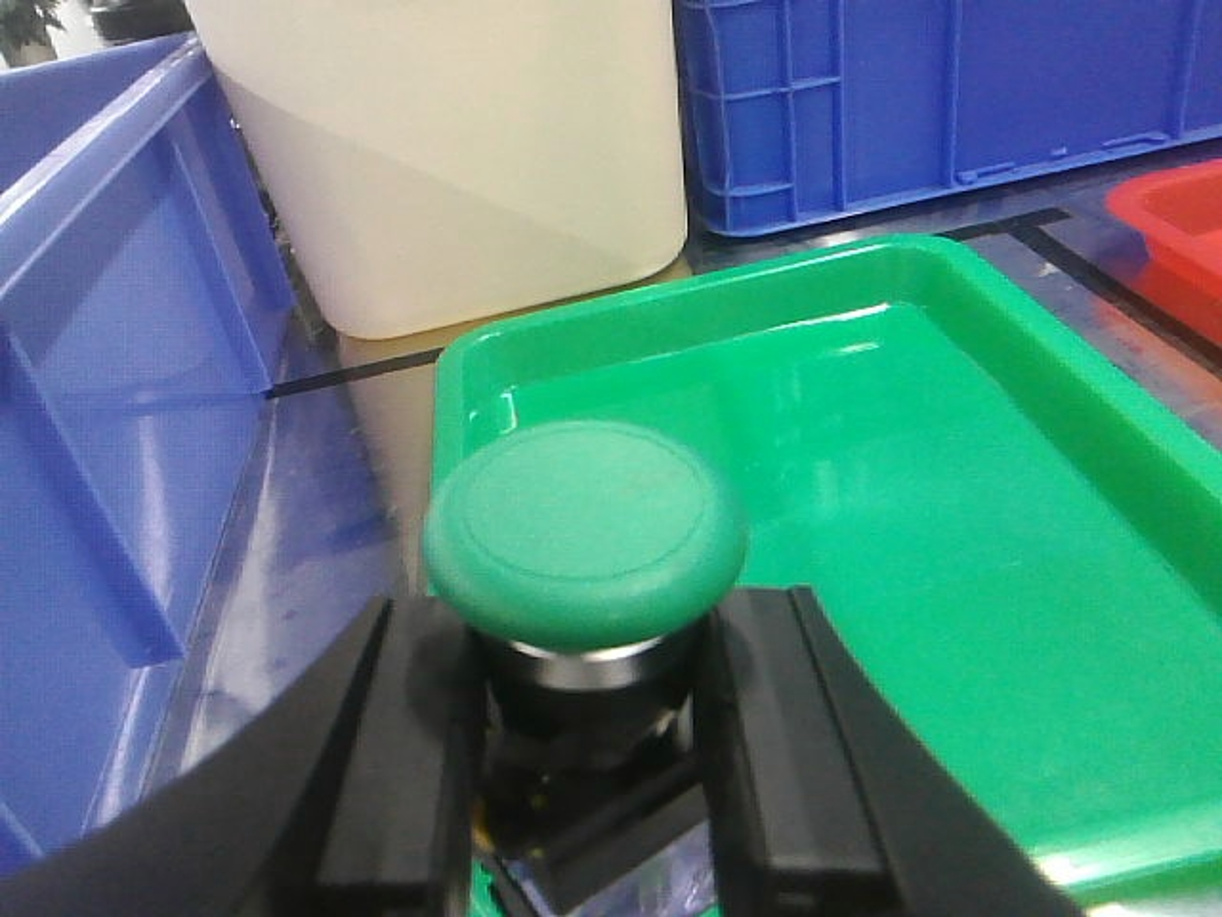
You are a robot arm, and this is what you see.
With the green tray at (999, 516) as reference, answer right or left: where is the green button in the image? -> left
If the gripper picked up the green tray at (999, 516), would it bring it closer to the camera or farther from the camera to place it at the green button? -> closer
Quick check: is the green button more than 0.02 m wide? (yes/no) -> Yes.
